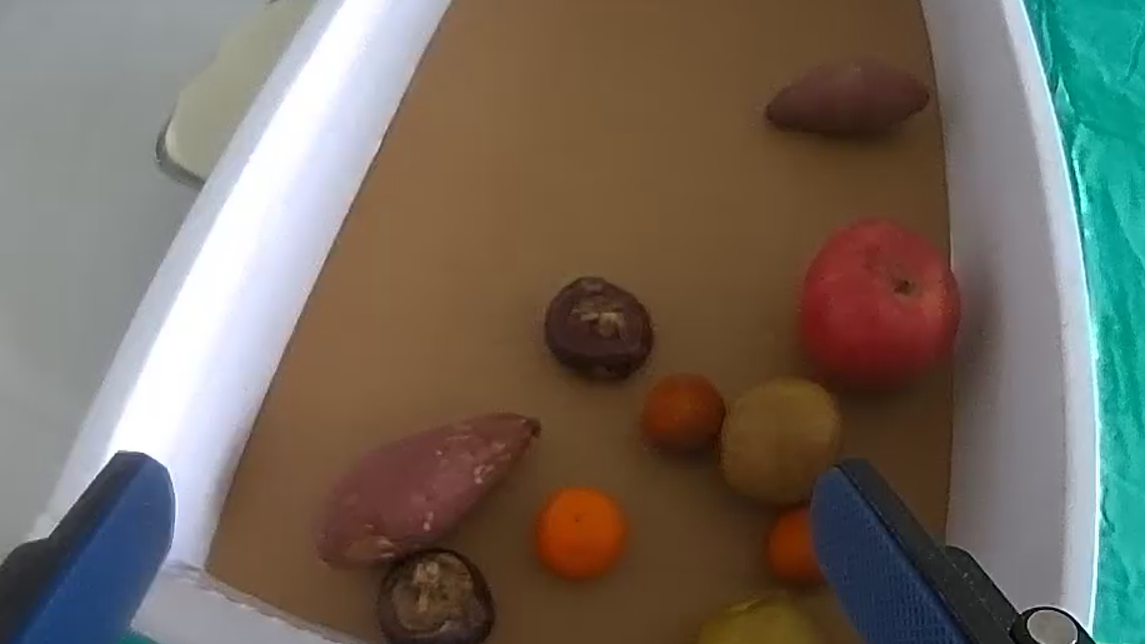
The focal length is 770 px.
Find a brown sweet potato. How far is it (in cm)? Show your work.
Position in the image: (418, 487)
Opposite edges: (320, 527), (523, 453)
Size in the image = sqrt((523 - 320)^2 + (527 - 453)^2) = 216 px
Real size ≈ 8.1 cm
Depth = focal length * real size / size in the image = 770 * 8.1 / 216 = 28.9 cm
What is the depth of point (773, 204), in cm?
35.7
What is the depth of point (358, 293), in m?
0.35
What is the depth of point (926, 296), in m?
0.27
